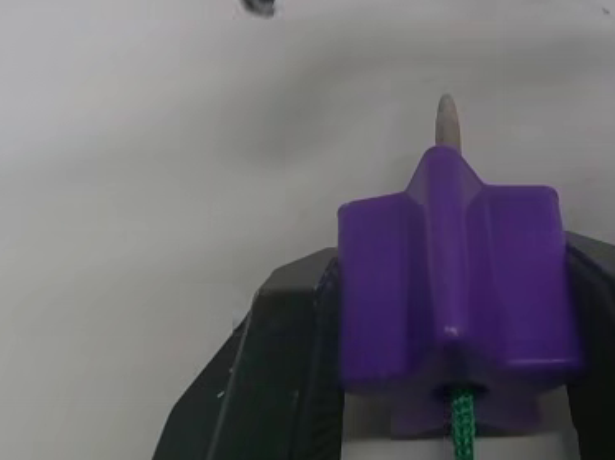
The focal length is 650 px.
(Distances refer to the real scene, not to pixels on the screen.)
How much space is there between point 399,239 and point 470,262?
0.039 ft

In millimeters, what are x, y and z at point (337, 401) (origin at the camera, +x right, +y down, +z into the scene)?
(4, 21, 80)

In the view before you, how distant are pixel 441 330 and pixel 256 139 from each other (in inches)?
3.17

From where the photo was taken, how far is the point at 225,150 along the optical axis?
5.54 inches

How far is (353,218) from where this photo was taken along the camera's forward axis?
0.306 feet

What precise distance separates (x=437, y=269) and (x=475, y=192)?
0.055 ft

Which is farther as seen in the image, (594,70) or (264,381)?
(594,70)

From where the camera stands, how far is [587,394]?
2.90 inches

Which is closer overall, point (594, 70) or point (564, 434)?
point (564, 434)

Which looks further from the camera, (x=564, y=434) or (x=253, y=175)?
(x=253, y=175)

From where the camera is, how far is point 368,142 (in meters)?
0.135

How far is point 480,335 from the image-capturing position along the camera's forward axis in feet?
0.240

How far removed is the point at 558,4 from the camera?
0.156 m

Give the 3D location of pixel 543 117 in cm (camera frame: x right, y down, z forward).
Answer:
(4.9, -2.4, 13.1)

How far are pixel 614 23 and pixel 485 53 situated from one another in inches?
1.31

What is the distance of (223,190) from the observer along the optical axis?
134mm

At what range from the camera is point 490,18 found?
156 mm
